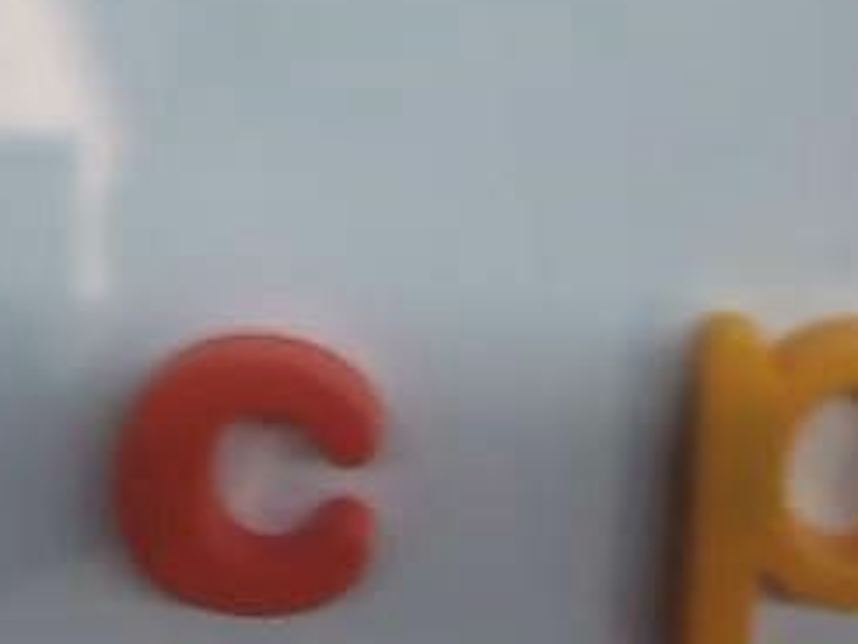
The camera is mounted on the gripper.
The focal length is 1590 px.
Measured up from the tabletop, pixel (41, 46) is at 0.0 centimetres.
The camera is 12.6 centimetres above the tabletop.
